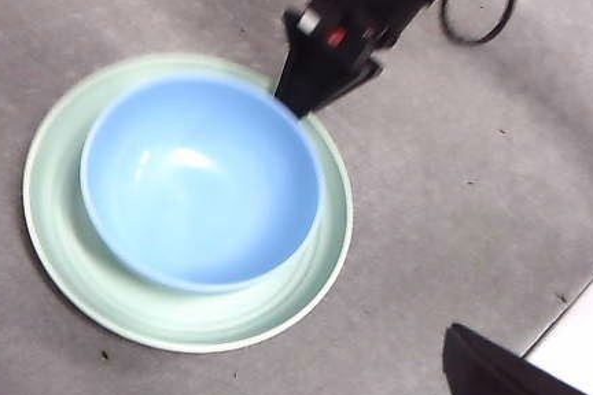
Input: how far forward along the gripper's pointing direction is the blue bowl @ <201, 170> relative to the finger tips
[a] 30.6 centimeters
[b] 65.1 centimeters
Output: a
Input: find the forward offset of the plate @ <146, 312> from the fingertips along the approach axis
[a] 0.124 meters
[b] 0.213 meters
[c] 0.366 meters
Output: b
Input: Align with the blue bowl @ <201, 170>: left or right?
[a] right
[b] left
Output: b
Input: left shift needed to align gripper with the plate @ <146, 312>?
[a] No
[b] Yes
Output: b
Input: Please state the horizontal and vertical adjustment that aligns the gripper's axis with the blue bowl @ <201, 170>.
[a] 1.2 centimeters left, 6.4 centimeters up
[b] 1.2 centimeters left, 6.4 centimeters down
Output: b
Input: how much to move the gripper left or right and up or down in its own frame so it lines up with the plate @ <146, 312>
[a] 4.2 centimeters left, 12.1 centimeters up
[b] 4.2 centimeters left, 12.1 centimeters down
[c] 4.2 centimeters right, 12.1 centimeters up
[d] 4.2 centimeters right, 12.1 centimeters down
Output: b
